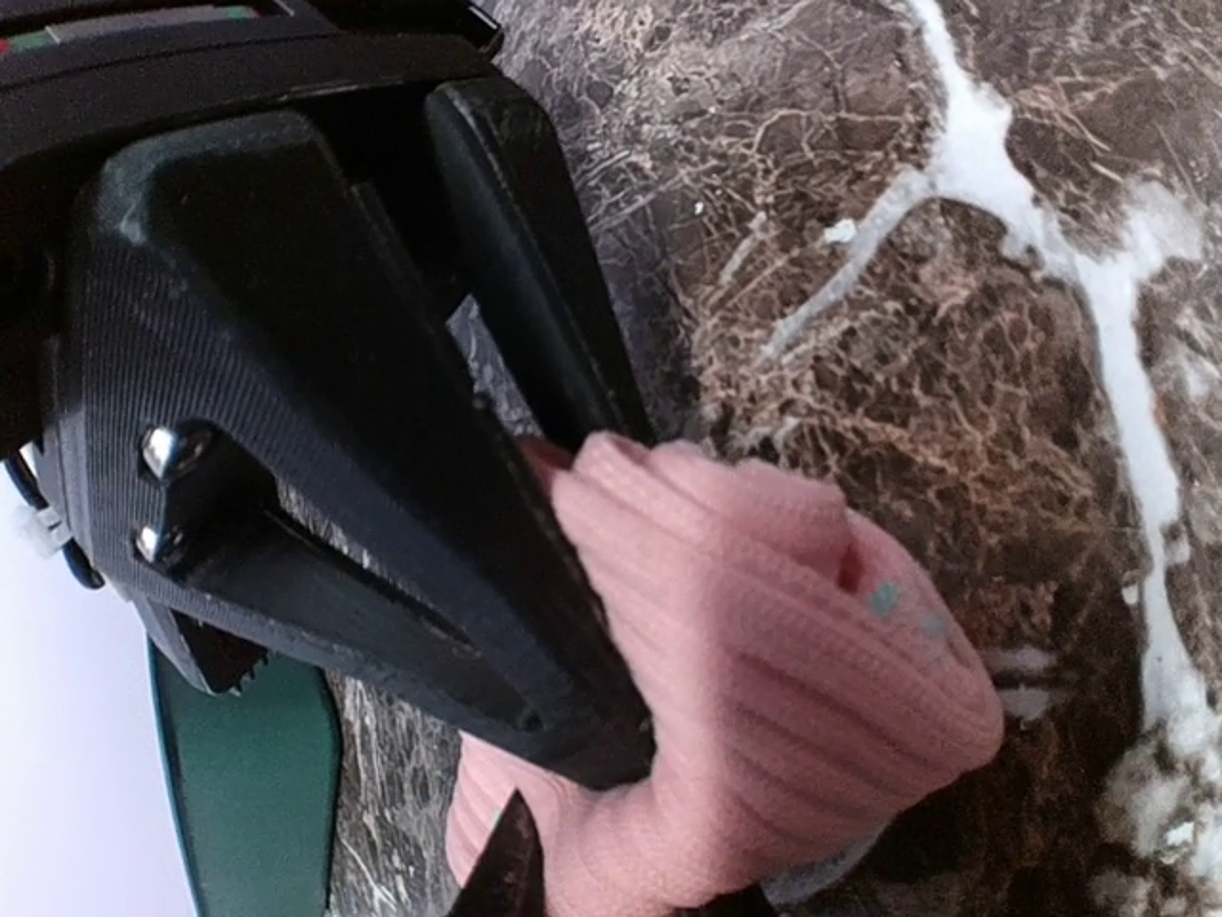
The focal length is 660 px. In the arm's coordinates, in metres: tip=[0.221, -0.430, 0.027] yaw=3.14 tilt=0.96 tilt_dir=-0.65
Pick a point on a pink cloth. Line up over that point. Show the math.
Pink cloth: pixel (812, 682)
Where the gripper would land: (699, 773)
Offset right in the picture ≈ 0.043 m
Offset up in the picture ≈ 0.029 m
Picture right, in the arm's axes = (cos(yaw), sin(yaw)) = (cos(3.14), sin(3.14)) = (-1.000, 0.002)
Picture up, in the arm's axes = (-sin(yaw), cos(yaw)) = (-0.002, -1.000)
Move = offset right * picture right + offset up * picture up = 0.043 * (-1.000, 0.002) + 0.029 * (-0.002, -1.000) = (-0.043, -0.029) m
Goal = tip + move = (0.221, -0.430) + (-0.043, -0.029) = (0.178, -0.459) m
Distance to move = sqrt((-0.043)^2 + (-0.029)^2) = 0.052 m
Lined up already (within 0.02 m)? 0.052 >= 0.02, so no
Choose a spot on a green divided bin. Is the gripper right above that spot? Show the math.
Green divided bin: pixel (252, 759)
Where the gripper would land: (699, 773)
Offset right in the picture ≈ -0.207 m
Offset up in the picture ≈ -0.054 m (measured in the arm's xy plane; from this camera angle, the point appears above the landing spot)
Picture right, in the arm's axes = (cos(yaw), sin(yaw)) = (cos(3.14), sin(3.14)) = (-1.000, 0.002)
Picture up, in the arm's axes = (-sin(yaw), cos(yaw)) = (-0.002, -1.000)
Move = offset right * picture right + offset up * picture up = -0.207 * (-1.000, 0.002) + (-0.054) * (-0.002, -1.000) = (0.207, 0.054) m
Goal = tip + move = (0.221, -0.430) + (0.207, 0.054) = (0.428, -0.376) m
Distance to move = sqrt(0.207^2 + 0.054^2) = 0.214 m
Lined up (within 0.02 m)? 0.214 >= 0.02, so no
